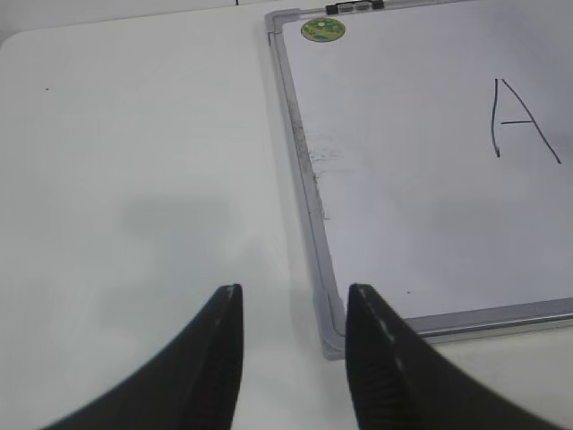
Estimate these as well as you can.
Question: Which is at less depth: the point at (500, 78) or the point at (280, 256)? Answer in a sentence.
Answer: The point at (280, 256) is the nearer one.

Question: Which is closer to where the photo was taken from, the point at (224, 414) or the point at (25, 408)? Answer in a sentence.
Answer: The point at (224, 414) sits closer.

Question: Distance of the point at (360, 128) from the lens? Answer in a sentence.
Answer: It's 44.5 cm away.

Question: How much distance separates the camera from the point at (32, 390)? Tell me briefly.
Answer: Close to 30.3 cm.

